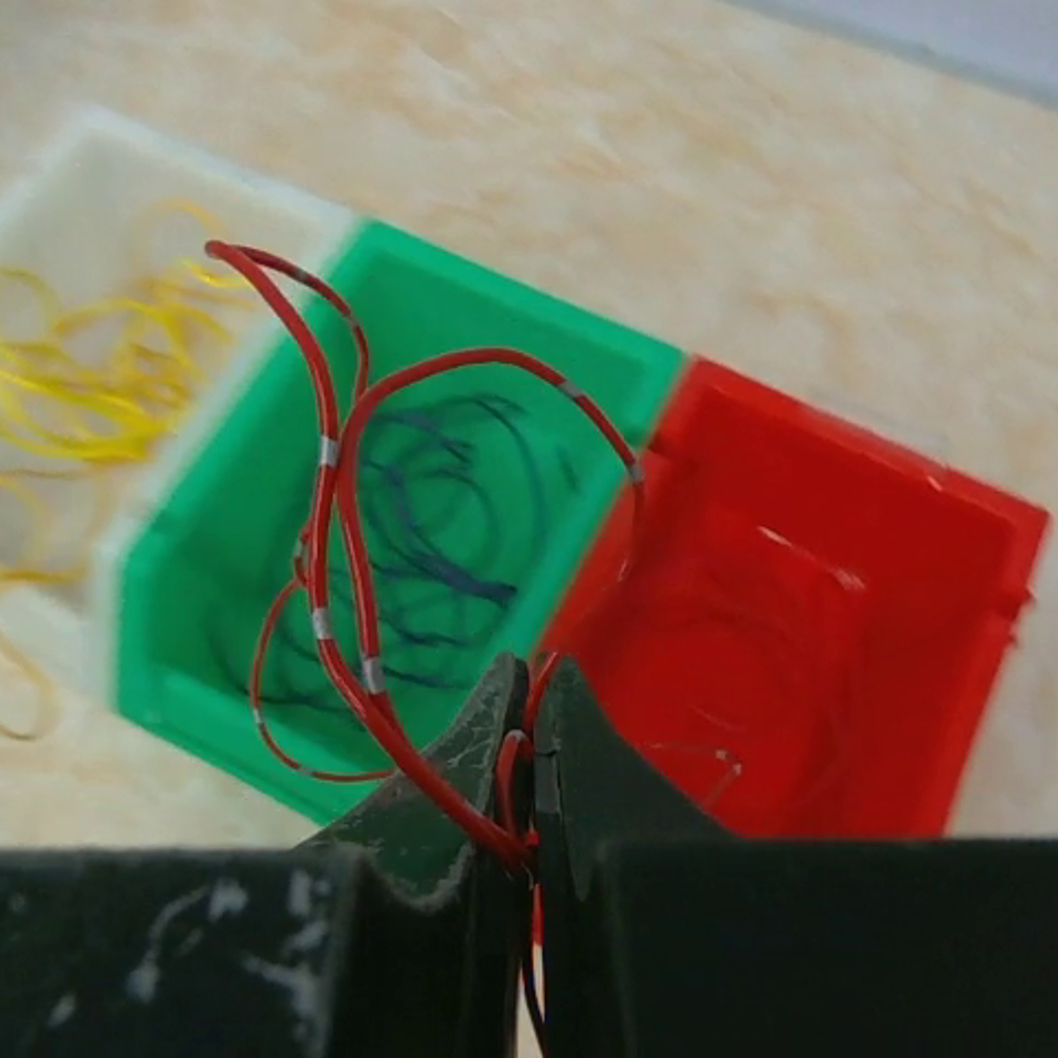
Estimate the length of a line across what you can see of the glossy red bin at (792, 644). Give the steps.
True size ~ 11.7 cm
Edge pixels: (599, 539), (981, 711)
Apparent size = sqrt((981 - 599)**2 + (711 - 539)**2) = 419 px
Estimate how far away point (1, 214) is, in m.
0.33
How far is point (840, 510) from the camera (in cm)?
32.3
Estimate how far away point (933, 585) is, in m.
0.31
